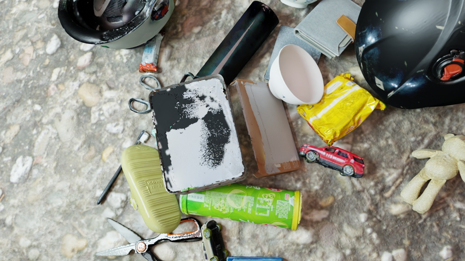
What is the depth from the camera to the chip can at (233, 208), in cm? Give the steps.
Opposite edges: (179, 197), (301, 211)
True span across the line of sight ~ 22.6 cm
Span in the image = sqrt((301 - 179)**2 + (211 - 197)**2) = 123 px
Focal length ~ 330 px
Depth = focal length * true span / span in the image = 330 * 22.6 / 123 = 60.6 cm
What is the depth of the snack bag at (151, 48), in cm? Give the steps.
Opposite edges: (162, 30), (154, 72)
True span across the line of sight ~ 9.5 cm
Span in the image = sqrt((162 - 154)**2 + (72 - 30)**2) = 43 px
Depth = focal length * true span / span in the image = 330 * 9.5 / 43 = 72.9 cm
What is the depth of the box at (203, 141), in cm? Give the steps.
Opposite edges: (184, 81), (207, 188)
True span across the line of sight ~ 19.0 cm
Span in the image = sqrt((207 - 184)**2 + (188 - 81)**2) = 109 px
Depth = focal length * true span / span in the image = 330 * 19.0 / 109 = 57.5 cm
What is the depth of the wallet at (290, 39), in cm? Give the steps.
Opposite edges: (285, 25), (267, 80)
True span across the line of sight ~ 11.7 cm
Span in the image = sqrt((285 - 267)**2 + (80 - 25)**2) = 58 px
Depth = focal length * true span / span in the image = 330 * 11.7 / 58 = 66.6 cm
